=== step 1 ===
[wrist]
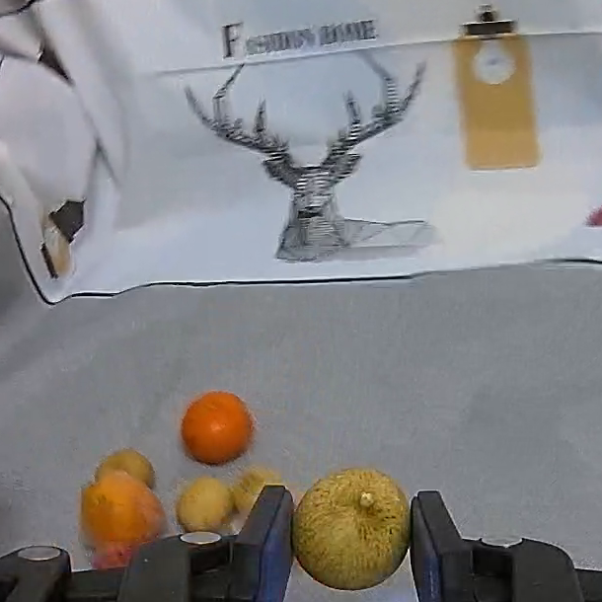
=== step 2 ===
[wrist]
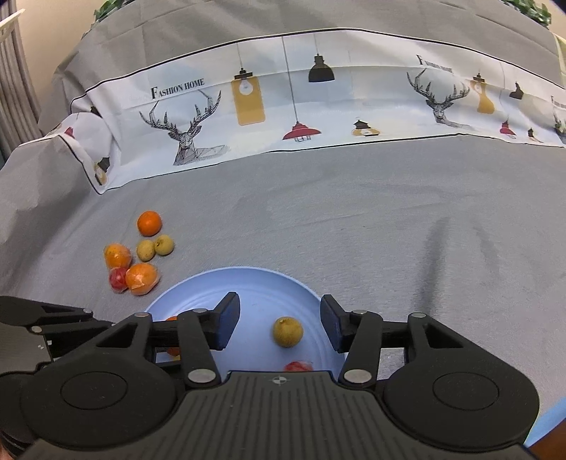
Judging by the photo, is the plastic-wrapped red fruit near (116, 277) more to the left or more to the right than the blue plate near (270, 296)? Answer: left
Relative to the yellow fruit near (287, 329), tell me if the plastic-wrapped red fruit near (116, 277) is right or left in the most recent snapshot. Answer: left
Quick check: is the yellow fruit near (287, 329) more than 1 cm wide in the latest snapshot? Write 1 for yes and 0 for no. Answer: 1
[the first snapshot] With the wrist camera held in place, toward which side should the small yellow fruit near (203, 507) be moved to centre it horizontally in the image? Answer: right
